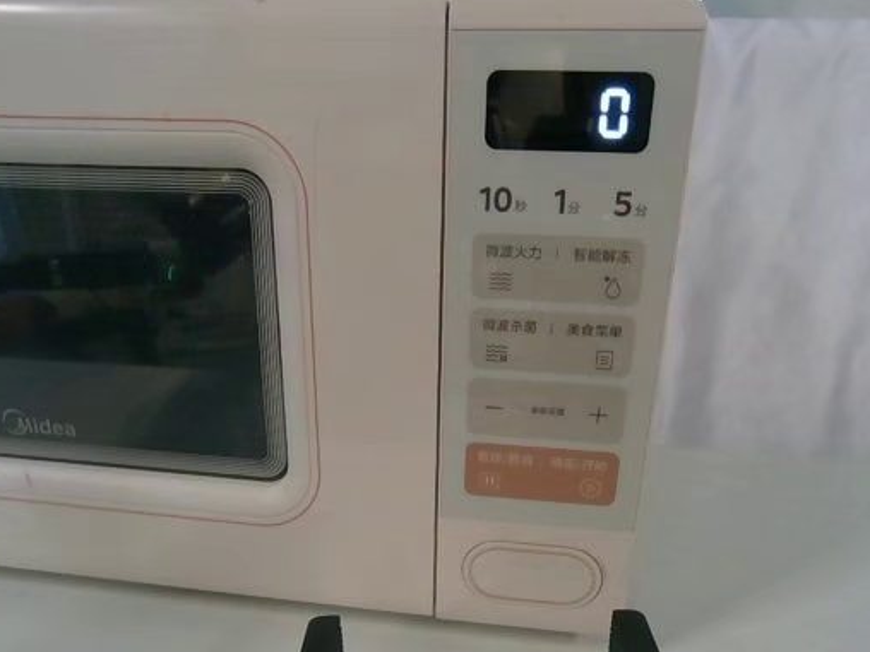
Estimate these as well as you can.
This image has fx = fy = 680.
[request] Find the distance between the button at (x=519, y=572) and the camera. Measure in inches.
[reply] ~11.1 inches
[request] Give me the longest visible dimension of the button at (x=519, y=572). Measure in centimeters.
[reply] ~5.7 centimeters
